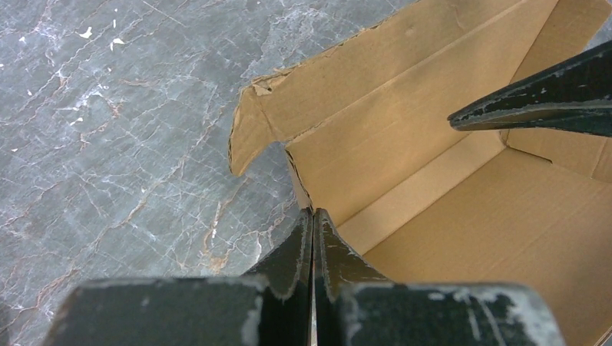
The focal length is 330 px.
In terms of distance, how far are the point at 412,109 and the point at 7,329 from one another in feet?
0.935

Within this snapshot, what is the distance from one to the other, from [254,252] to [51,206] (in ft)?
0.478

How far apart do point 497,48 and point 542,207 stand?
11.0 cm

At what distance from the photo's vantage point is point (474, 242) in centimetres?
21.3

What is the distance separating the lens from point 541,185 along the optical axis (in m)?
0.229

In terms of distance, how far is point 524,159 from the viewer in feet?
0.832

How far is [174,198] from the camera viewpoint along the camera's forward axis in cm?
24.8

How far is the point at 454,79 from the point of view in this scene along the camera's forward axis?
18.4 cm

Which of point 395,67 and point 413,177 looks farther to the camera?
point 413,177

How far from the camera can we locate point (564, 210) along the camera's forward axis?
0.205m

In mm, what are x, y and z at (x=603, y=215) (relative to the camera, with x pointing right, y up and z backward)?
(180, -26, -192)

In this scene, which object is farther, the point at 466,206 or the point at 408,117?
the point at 466,206

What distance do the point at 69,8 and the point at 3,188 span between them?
15.3 cm

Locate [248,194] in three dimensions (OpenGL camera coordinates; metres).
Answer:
(-0.043, -0.016, -0.254)

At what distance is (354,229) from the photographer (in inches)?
9.72

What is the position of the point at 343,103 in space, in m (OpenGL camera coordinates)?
(0.016, 0.029, -0.136)

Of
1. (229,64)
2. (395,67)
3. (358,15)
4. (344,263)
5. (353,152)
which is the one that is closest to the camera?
(344,263)

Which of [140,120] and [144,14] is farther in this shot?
[144,14]

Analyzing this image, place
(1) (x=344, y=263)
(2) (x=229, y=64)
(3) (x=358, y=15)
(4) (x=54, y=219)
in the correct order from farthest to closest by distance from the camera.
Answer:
1. (3) (x=358, y=15)
2. (2) (x=229, y=64)
3. (4) (x=54, y=219)
4. (1) (x=344, y=263)

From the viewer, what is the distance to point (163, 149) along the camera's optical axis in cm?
25.7

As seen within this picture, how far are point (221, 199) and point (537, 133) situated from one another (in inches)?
9.57

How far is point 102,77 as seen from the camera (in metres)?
0.267

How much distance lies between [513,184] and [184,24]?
0.967ft
